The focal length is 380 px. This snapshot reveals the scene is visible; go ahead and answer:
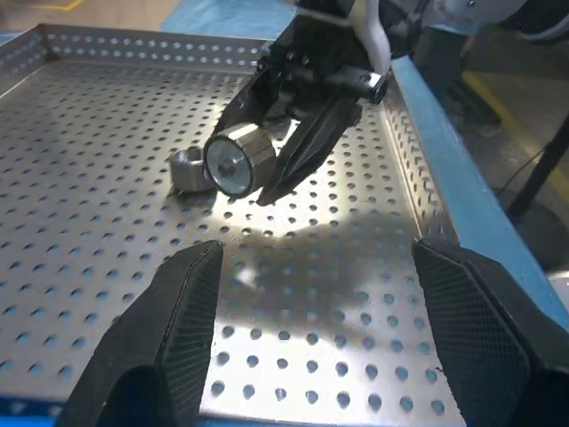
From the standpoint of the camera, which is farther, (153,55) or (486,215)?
(153,55)

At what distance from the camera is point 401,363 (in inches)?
7.41

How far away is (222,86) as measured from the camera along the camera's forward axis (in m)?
0.404

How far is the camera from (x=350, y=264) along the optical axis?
0.233 m

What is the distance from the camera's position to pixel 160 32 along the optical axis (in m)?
0.404

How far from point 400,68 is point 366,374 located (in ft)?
1.267

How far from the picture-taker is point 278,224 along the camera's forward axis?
0.837 feet

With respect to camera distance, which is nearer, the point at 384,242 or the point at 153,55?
the point at 384,242

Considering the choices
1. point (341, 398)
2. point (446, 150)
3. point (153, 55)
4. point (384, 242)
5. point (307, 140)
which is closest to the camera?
point (341, 398)

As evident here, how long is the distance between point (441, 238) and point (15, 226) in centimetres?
27.0

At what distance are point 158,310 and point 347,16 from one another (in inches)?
7.06

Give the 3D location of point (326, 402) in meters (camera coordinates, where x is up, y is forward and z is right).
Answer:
(-0.088, 0.172, 0.020)

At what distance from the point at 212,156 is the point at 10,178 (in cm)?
17.4

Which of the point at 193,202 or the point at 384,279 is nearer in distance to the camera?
the point at 384,279

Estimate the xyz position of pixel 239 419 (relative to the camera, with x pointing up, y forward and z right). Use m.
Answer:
(-0.091, 0.163, -0.020)

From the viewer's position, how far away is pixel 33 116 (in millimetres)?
340

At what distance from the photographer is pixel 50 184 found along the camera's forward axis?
0.271 metres

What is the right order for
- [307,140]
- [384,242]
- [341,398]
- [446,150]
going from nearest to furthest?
[341,398]
[307,140]
[384,242]
[446,150]

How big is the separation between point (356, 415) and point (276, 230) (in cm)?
12.0

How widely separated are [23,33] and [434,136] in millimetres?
429

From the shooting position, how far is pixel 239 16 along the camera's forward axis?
61.8 centimetres

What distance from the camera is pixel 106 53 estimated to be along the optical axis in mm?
425

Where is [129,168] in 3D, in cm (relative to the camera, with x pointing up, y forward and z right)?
(3.5, 29.3, -12.1)
